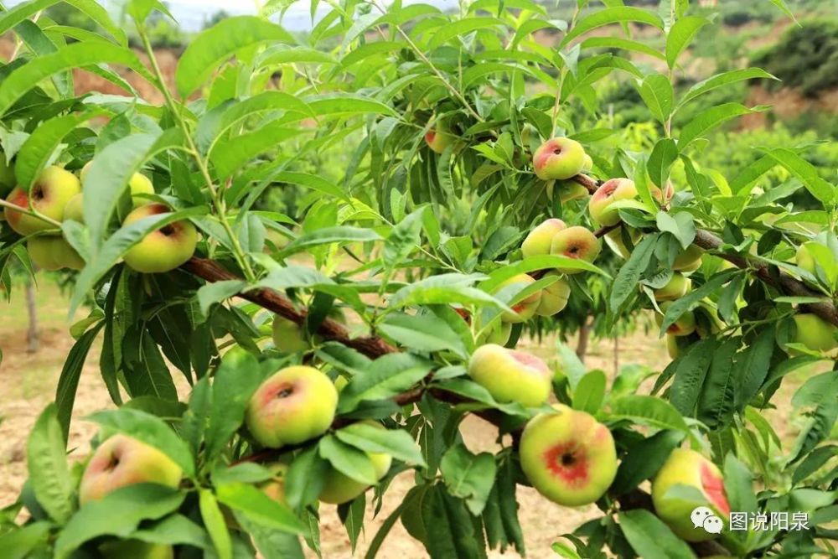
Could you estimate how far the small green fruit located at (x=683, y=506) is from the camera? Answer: Approx. 27.3 inches
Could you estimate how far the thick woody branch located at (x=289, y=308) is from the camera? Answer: Approx. 29.4 inches
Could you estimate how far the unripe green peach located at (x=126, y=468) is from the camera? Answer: Approx. 25.3 inches
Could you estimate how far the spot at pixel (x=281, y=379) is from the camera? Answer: Approx. 26.9 inches
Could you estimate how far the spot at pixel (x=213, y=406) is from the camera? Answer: Approx. 26.4 inches
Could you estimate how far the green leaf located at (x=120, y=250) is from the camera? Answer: Approx. 25.6 inches
